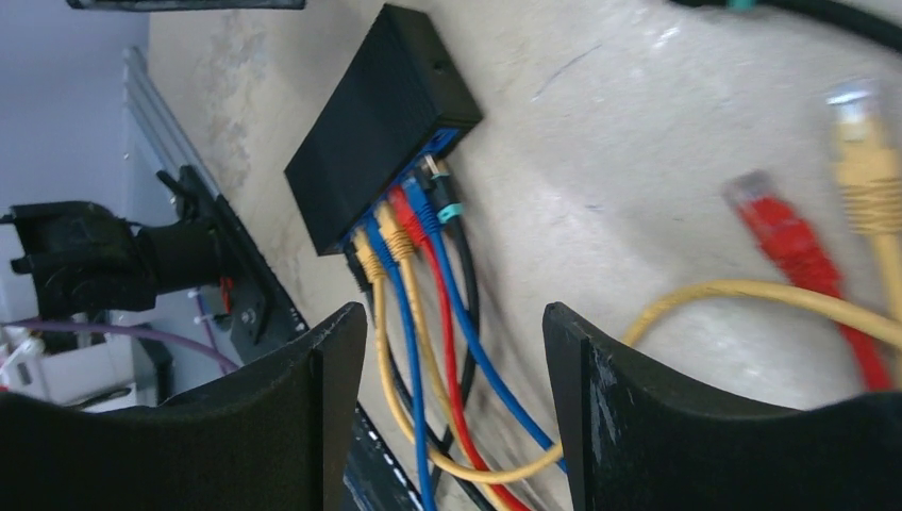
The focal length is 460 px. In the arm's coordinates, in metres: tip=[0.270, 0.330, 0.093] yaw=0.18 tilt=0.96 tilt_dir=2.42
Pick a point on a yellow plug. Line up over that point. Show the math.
Yellow plug: at (869, 178)
Where the gripper would land: (576, 303)
Gap right in the picture ≈ 0.097 m
Gap up in the picture ≈ 0.052 m
Picture right, in the arm's axes = (cos(yaw), sin(yaw)) = (cos(0.18), sin(0.18)) = (0.984, 0.179)
Picture up, in the arm's axes = (-sin(yaw), cos(yaw)) = (-0.179, 0.984)
Move = gap right × picture right + gap up × picture up = 0.097 × (0.984, 0.179) + 0.052 × (-0.179, 0.984) = (0.086, 0.069) m
New position = tip + move = (0.270, 0.330) + (0.086, 0.069) = (0.356, 0.399) m
Length of the move = √(0.086² + 0.069²) = 0.110 m
Lined up to begin with (within 0.02 m)? 0.110 ≥ 0.02, so no
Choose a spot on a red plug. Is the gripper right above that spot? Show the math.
Red plug: at (781, 229)
Where the gripper would land: (576, 303)
Gap right in the picture ≈ 0.077 m
Gap up in the picture ≈ 0.036 m
Picture right, in the arm's axes = (cos(yaw), sin(yaw)) = (cos(0.18), sin(0.18)) = (0.984, 0.179)
Picture up, in the arm's axes = (-sin(yaw), cos(yaw)) = (-0.179, 0.984)
Move = gap right × picture right + gap up × picture up = 0.077 × (0.984, 0.179) + 0.036 × (-0.179, 0.984) = (0.069, 0.049) m
New position = tip + move = (0.270, 0.330) + (0.069, 0.049) = (0.339, 0.379) m
Length of the move = √(0.069² + 0.049²) = 0.085 m
Lined up (within 0.02 m)? 0.085 ≥ 0.02, so no
